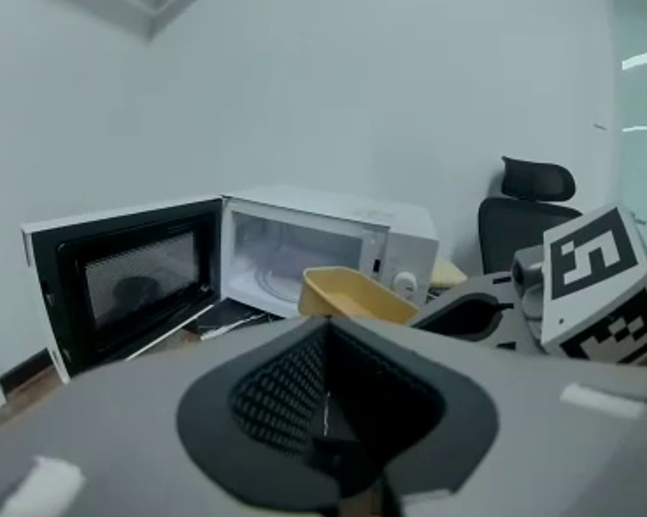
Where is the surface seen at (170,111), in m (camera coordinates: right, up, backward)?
(-0.774, 0.690, -1.071)

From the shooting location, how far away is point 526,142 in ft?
2.895

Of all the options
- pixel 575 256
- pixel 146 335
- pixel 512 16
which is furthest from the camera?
pixel 512 16

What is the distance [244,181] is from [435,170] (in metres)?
0.840

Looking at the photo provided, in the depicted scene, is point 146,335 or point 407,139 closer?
point 146,335

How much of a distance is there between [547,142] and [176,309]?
1437 millimetres

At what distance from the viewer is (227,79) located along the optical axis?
98.0cm

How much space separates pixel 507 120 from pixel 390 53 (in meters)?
0.581

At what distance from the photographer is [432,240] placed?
39.3 centimetres

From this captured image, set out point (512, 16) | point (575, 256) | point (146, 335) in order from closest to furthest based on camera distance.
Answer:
1. point (575, 256)
2. point (146, 335)
3. point (512, 16)

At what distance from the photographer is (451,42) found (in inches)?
30.92

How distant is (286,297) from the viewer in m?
0.580

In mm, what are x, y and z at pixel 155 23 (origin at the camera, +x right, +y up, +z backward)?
(-935, 1179, -909)

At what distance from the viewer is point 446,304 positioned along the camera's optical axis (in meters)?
0.223

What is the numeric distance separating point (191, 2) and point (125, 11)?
34.3 cm

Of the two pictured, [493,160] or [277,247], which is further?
[493,160]

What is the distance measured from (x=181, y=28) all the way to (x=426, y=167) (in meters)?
1.386

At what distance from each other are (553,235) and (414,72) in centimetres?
103.4

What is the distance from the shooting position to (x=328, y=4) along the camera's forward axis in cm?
79.6

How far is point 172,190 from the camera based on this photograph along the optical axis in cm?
121.5

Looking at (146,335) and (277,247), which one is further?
(277,247)

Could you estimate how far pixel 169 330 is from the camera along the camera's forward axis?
461 mm

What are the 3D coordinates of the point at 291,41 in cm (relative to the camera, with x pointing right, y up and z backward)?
(-14.7, 91.7, -88.0)
